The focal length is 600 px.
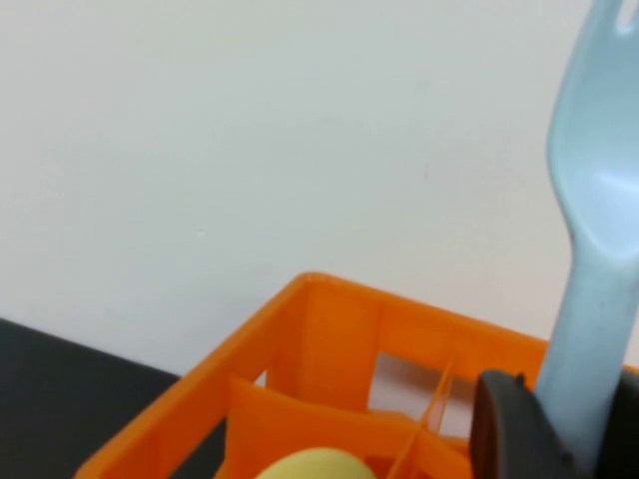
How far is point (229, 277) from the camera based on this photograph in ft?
1.121

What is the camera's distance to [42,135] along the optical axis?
1.097 ft

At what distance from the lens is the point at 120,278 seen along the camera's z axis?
1.197ft

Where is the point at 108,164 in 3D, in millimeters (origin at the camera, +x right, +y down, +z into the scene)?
(-113, -48, 331)

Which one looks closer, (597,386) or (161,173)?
(597,386)

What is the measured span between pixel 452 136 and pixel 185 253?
0.531ft

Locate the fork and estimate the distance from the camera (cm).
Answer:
(590, 240), 12.4 cm

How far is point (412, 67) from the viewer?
0.263 m

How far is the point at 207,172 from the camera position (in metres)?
0.315

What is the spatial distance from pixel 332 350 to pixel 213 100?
0.443 ft

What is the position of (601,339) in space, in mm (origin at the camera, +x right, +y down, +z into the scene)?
(56, 17, 121)

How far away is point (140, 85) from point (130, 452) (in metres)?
0.202

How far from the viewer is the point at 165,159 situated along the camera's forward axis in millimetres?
319

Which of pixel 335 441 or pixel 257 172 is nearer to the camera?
pixel 335 441

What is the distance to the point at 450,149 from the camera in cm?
27.5

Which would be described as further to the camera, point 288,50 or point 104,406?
point 104,406

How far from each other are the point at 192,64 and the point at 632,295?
0.762ft

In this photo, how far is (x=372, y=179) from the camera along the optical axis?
29.1 centimetres
